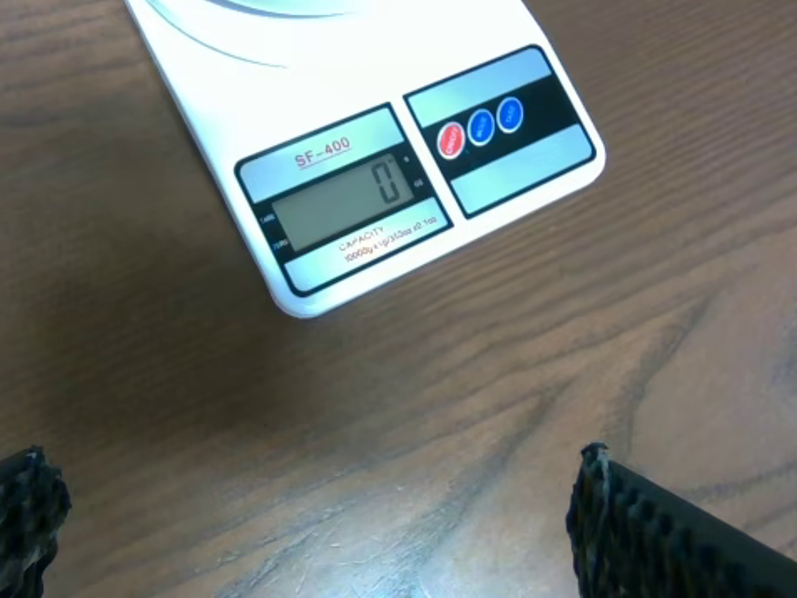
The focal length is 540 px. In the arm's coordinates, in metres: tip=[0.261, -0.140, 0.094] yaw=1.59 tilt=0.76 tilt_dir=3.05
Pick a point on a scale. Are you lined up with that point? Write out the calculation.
Scale: at (386, 116)
Where the gripper would land if lowered straight down: (288, 478)
Gap right in the picture ~ 0.034 m
Gap up in the picture ~ 0.133 m
Picture right, in the arm's axes = (cos(yaw), sin(yaw)) = (cos(1.59), sin(1.59)) = (-0.019, 1.000)
Picture up, in the arm's axes = (-sin(yaw), cos(yaw)) = (-1.000, -0.019)
Move = gap right * picture right + gap up * picture up = 0.034 * (-0.019, 1.000) + 0.133 * (-1.000, -0.019) = (-0.134, 0.031) m
Goal = tip + move = (0.261, -0.140) + (-0.134, 0.031) = (0.127, -0.109) m
Length of the move = sqrt((-0.134)**2 + 0.031**2) = 0.138 m
Lined up (within 0.02 m)? 0.138 >= 0.02, so no
